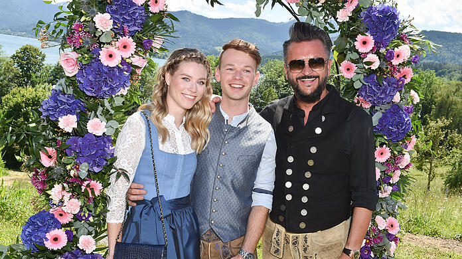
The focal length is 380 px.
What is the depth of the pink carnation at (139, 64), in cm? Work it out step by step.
Edge pixels: (138, 55), (138, 73)
Physical size ≈ 16.5 cm
Apparent size = 73 - 55 = 18 px
Distance = focal length × physical size / apparent size = 380 × 16.5 / 18 = 348.3 cm
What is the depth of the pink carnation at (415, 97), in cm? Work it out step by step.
Edge pixels: (411, 89), (417, 103)
Physical size ≈ 15.7 cm
Apparent size = √((417 - 411)² + (103 - 89)²) = 15 px
Distance = focal length × physical size / apparent size = 380 × 15.7 / 15 = 397.7 cm
